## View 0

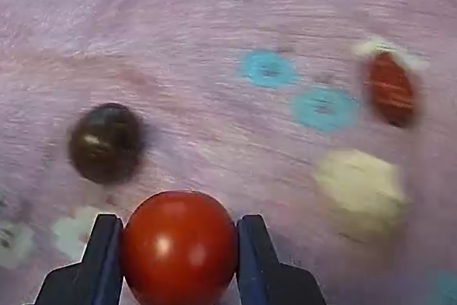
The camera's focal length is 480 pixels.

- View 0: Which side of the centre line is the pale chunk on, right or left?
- right
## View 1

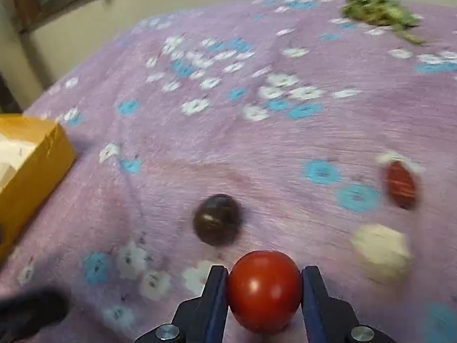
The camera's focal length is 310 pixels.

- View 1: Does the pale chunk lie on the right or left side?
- right
